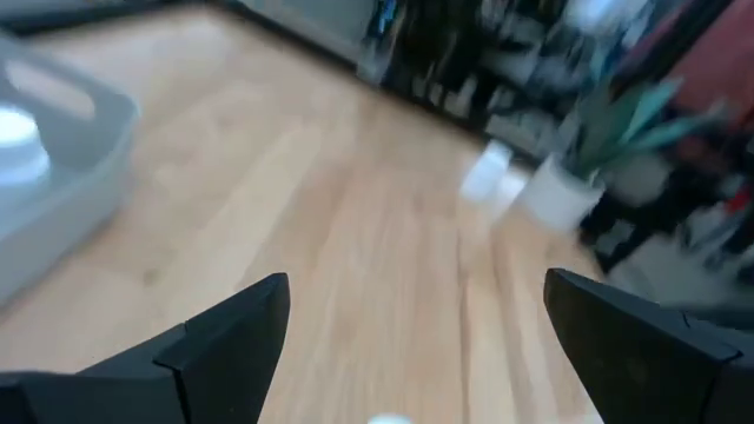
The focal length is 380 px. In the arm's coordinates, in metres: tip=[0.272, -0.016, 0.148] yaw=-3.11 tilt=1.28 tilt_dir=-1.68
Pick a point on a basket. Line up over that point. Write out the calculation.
Basket: pixel (59, 177)
Where the gripper would land: below the picture
Gap right in the picture ≈ -0.194 m
Gap up in the picture ≈ 0.159 m
Picture right, in the arm's axes = (cos(yaw), sin(yaw)) = (cos(-3.11), sin(-3.11)) = (-1.000, -0.032)
Picture up, in the arm's axes = (-sin(yaw), cos(yaw)) = (0.032, -1.000)
Move = gap right × picture right + gap up × picture up = -0.194 × (-1.000, -0.032) + 0.159 × (0.032, -1.000) = (0.199, -0.153) m
New position = tip + move = (0.272, -0.016) + (0.199, -0.153) = (0.471, -0.169) m
Length of the move = √(0.199² + (-0.153)²) = 0.251 m
Lined up before moving (within 0.02 m)? 0.251 ≥ 0.02, so no
